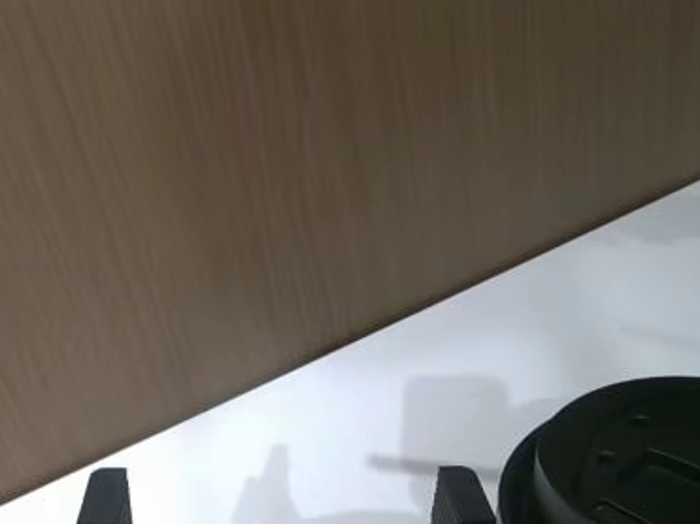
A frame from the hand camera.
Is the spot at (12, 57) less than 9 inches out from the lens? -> no
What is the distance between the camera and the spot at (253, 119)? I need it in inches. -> 14.7
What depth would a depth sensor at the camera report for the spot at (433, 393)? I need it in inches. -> 15.4
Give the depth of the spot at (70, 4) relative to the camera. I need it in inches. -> 12.3
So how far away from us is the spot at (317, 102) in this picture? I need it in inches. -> 15.4
